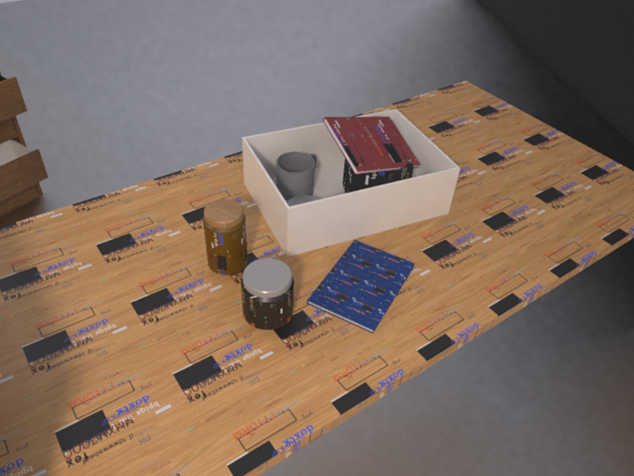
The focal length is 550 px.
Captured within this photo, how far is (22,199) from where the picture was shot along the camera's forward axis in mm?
2584

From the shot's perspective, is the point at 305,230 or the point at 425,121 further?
the point at 425,121

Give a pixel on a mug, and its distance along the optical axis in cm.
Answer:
(296, 180), 117.1 cm

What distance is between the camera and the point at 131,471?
2.466 feet

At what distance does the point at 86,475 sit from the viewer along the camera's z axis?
74.5cm

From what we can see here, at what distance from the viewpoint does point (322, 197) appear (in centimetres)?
122.5

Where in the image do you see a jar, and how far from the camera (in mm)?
(267, 294), 883 mm

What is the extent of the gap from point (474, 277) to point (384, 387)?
31.8 centimetres

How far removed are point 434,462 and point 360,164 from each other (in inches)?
44.51

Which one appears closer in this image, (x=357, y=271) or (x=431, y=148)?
(x=357, y=271)

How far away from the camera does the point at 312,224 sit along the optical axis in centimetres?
105.3

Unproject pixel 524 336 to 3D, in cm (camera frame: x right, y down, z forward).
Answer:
(81.4, 38.5, 216.0)

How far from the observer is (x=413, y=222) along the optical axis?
1.18 meters

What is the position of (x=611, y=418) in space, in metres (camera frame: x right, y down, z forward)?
(1.019, 0.626, 1.901)

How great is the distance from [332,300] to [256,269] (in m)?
0.16

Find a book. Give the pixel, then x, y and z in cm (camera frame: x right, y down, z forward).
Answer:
(362, 286), at (8.3, 8.9, 101.9)

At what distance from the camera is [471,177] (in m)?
1.32

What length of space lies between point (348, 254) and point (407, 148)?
0.29 metres

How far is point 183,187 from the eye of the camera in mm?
1233

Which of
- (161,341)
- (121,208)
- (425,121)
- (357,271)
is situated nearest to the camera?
(161,341)
